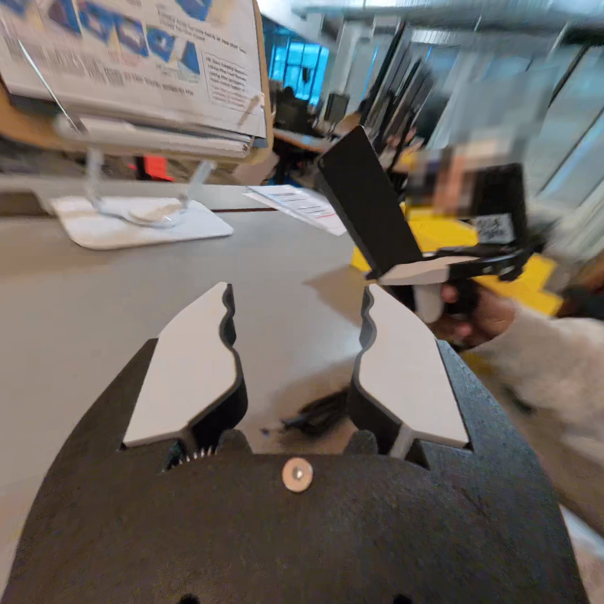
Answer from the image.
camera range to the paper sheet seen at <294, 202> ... 71 cm.
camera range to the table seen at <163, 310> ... 27 cm.
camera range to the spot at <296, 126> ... 325 cm.
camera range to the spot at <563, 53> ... 411 cm.
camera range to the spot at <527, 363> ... 26 cm.
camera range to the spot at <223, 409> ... 7 cm.
